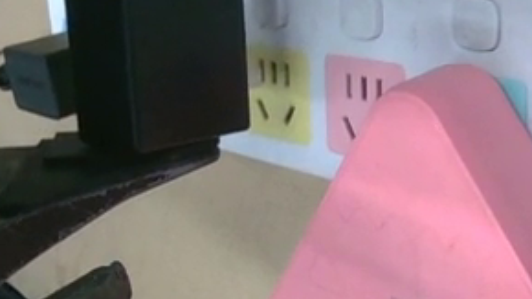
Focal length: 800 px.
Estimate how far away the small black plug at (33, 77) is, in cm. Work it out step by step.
True span ~ 2.8 cm
Opposite edges: (30, 40), (37, 113)
Span in the image = sqrt((37 - 30)**2 + (113 - 40)**2) = 73 px
Distance = focal length * true span / span in the image = 800 * 2.8 / 73 = 30.7 cm
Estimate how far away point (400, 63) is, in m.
0.244
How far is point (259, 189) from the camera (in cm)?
35.2
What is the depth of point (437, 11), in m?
0.231
